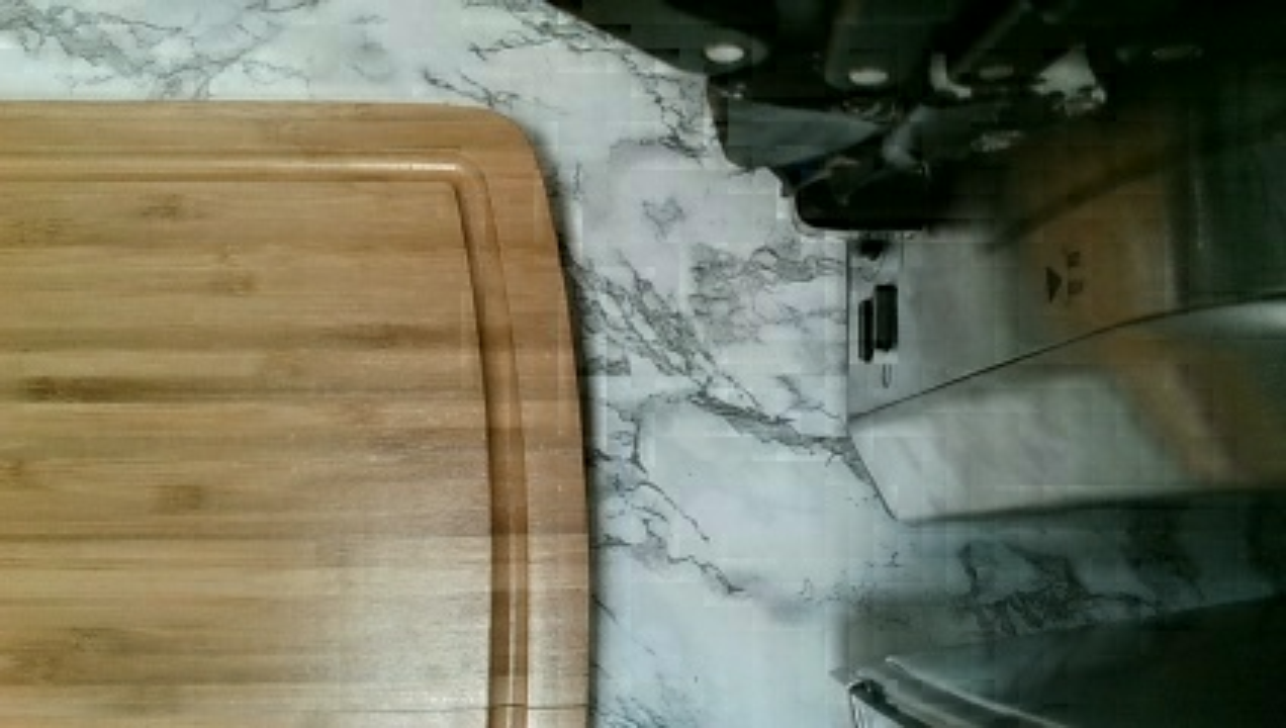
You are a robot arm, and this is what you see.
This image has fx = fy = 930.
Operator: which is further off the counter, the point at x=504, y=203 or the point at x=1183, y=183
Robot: point at x=1183, y=183
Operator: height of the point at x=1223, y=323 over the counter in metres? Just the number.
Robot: 0.163
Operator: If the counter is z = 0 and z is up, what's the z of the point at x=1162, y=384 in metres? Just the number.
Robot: 0.152
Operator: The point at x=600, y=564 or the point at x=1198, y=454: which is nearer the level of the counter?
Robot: point at x=600, y=564
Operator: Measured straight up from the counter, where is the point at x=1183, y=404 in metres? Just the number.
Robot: 0.152
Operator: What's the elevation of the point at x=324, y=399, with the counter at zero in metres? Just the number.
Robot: 0.019
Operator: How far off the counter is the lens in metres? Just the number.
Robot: 0.276
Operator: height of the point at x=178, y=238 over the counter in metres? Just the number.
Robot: 0.019
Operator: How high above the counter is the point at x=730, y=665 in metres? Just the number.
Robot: 0.000
